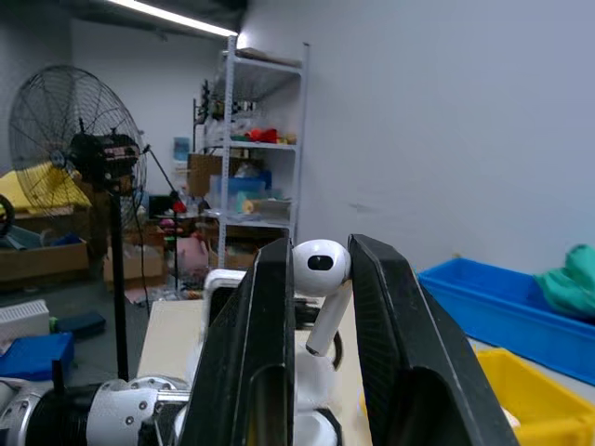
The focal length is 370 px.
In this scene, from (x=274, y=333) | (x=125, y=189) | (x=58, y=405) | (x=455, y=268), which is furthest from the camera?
(x=125, y=189)

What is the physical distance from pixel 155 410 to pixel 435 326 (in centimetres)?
25.6

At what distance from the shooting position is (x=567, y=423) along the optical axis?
1.041ft

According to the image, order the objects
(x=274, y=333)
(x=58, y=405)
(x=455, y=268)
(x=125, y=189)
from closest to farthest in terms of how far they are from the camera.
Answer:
(x=274, y=333), (x=58, y=405), (x=455, y=268), (x=125, y=189)

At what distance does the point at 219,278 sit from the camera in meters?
0.219

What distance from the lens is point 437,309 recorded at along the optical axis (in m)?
0.067

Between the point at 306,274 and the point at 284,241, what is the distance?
0.49 inches

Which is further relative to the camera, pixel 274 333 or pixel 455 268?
pixel 455 268

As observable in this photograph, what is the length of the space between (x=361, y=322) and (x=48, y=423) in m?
0.283

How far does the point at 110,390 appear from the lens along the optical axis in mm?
271

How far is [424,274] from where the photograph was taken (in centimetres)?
70.3

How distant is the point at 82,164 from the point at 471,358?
4.701 ft

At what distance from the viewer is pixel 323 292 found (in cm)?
10.0

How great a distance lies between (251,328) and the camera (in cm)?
6.4

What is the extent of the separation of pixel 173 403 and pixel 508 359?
38.1 cm

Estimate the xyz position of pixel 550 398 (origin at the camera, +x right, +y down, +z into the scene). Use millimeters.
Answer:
(280, 190, 394)

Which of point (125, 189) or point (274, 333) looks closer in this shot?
point (274, 333)

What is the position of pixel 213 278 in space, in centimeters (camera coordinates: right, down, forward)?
(-4.8, 3.4, 22.2)

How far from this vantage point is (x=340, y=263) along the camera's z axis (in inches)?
3.83

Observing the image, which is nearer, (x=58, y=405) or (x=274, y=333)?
(x=274, y=333)

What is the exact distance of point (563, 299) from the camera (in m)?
0.634

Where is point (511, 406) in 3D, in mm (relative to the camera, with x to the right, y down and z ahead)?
(255, 214, 422)
